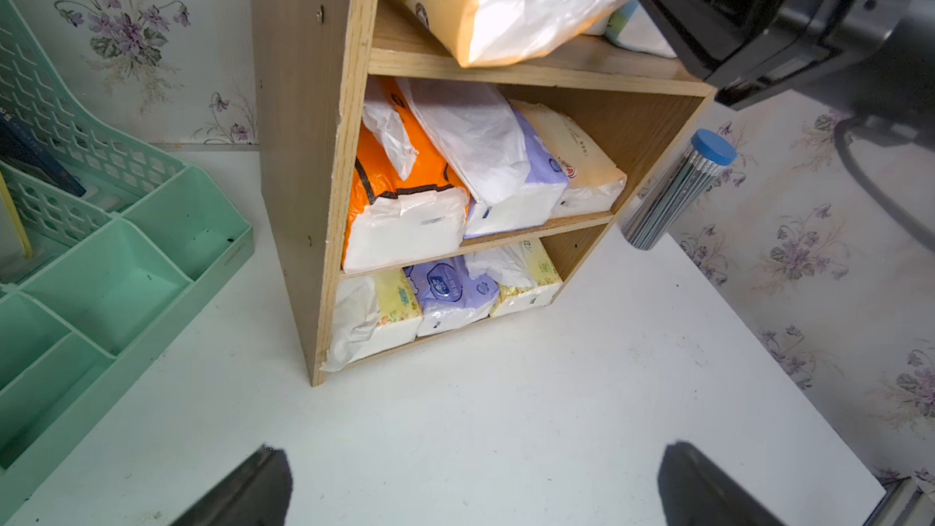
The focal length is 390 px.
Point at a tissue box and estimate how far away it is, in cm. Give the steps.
Pixel: (455, 297)
Edge pixels: (418, 301), (495, 283)
Size in the image = sqrt((495 - 418)**2 + (301 - 283)**2) = 79 px
Actual size ~ 9.0 cm
Distance from the camera = focal length * actual size / size in the image = 390 * 9.0 / 79 = 44.4 cm
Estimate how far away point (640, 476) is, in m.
0.444
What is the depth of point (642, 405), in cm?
50.5
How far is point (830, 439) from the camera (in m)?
0.584
